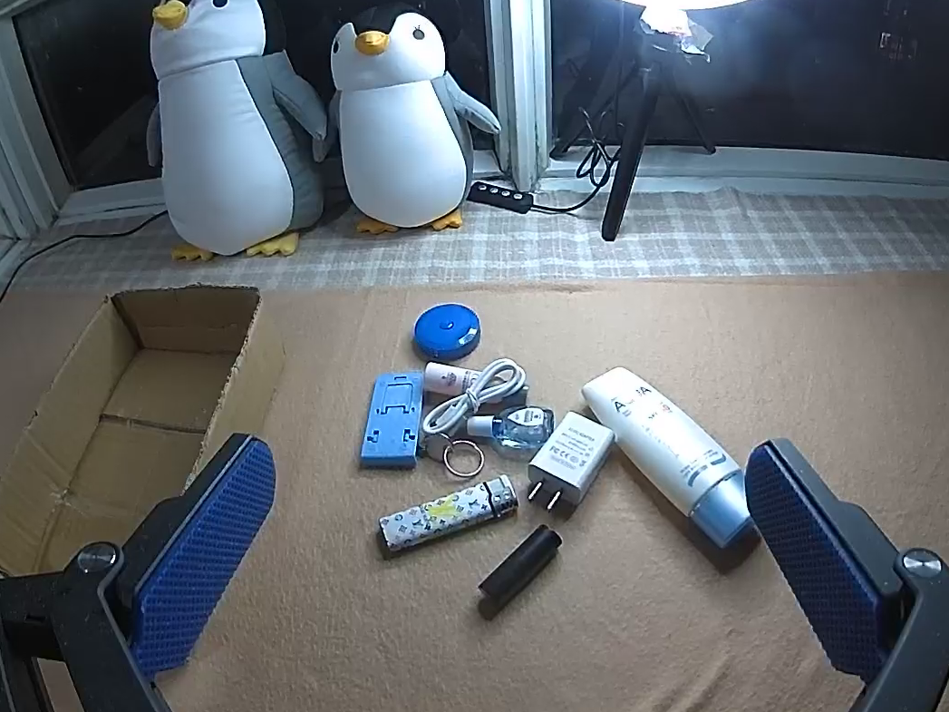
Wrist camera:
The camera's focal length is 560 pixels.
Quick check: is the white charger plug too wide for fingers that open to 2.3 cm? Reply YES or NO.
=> YES
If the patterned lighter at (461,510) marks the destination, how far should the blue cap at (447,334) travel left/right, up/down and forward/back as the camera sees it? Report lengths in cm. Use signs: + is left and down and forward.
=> [-1.8, 9.3, -10.9]
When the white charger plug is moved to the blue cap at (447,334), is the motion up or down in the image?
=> up
